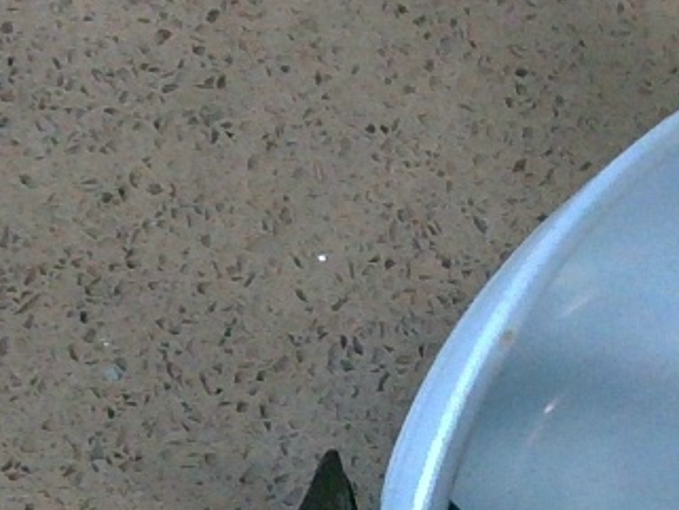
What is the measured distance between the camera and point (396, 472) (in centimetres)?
8.1

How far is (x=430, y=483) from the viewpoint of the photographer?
74 mm

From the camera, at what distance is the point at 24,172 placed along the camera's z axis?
159 millimetres

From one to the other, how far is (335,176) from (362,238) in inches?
0.54

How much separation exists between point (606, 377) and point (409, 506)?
6.2 centimetres

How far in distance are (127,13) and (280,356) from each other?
0.251 ft

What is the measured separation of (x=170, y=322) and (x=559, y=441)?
0.073 metres

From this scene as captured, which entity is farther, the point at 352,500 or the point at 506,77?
the point at 506,77

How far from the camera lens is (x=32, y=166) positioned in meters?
0.159

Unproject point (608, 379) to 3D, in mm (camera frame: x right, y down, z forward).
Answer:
(40, 19, 127)

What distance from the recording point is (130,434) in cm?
15.0

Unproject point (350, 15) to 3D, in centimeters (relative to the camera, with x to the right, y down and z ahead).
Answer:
(0.2, -5.0, 18.3)

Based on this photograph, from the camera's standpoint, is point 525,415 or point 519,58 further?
point 519,58

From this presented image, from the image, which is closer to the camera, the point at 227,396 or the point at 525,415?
the point at 525,415

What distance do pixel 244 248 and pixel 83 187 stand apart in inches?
1.30

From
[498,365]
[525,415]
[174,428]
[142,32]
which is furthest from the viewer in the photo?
[142,32]

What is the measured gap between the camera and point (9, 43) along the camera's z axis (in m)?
0.165

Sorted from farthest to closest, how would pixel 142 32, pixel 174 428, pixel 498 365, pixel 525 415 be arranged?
pixel 142 32
pixel 174 428
pixel 525 415
pixel 498 365

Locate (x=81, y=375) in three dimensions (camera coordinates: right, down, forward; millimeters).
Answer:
(-47, 22, 151)

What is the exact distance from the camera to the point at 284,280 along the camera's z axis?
163 mm

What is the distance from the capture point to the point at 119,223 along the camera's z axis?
0.160 meters

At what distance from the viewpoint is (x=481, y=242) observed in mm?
173
